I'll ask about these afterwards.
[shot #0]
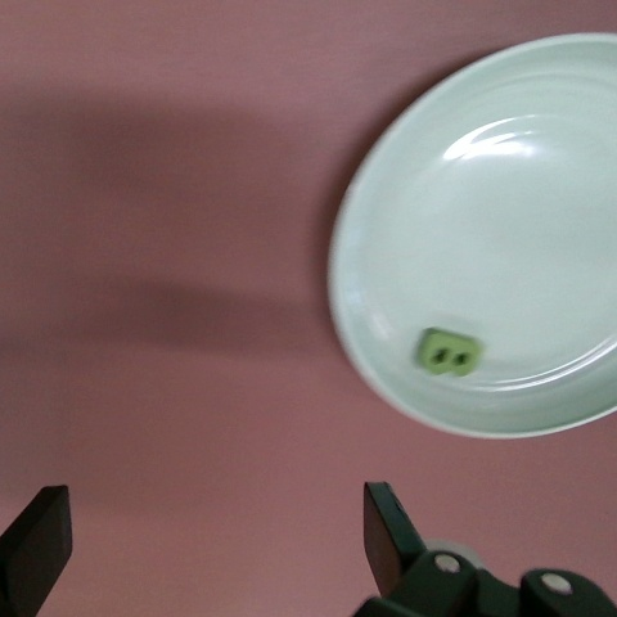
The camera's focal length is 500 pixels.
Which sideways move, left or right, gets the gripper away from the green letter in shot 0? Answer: Left.
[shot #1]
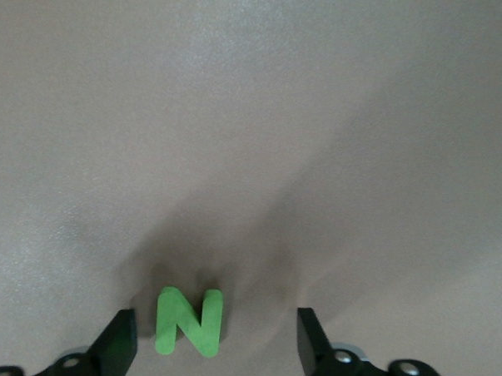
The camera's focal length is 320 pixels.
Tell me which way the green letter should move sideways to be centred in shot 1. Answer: Right.
